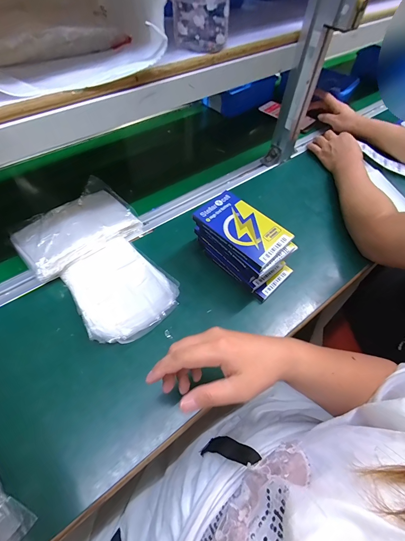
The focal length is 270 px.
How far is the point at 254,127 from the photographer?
2.575ft

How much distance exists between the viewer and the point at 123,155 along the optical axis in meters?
0.822

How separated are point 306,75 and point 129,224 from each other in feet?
1.394

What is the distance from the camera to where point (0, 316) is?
15.78 inches

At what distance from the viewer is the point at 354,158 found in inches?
22.15

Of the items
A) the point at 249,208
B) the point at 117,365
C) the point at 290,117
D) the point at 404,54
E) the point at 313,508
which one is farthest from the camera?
the point at 404,54

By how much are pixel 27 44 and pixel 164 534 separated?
24.25 inches

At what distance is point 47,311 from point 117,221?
183mm

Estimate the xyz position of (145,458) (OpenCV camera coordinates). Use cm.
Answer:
(-6.6, 21.6, 30.9)

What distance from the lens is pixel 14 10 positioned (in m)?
0.395

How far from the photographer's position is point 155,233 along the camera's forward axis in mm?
504

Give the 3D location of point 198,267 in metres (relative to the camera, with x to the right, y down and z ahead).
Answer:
(-0.007, -0.005, 0.453)

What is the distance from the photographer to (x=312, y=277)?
0.458 m

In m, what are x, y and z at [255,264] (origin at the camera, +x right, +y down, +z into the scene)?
(0.073, -0.008, 0.370)

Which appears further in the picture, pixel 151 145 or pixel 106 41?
pixel 151 145

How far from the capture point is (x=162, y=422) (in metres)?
0.327

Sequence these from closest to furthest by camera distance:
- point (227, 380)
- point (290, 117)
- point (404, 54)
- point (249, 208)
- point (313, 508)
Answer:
point (313, 508), point (227, 380), point (249, 208), point (290, 117), point (404, 54)

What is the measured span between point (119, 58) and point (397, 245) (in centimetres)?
47.3

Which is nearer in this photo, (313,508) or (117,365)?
(313,508)

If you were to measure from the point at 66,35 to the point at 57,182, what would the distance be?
57.4 cm

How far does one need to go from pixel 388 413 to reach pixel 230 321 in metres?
0.215

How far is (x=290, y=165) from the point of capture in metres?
0.638

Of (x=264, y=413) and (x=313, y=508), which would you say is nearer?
(x=313, y=508)
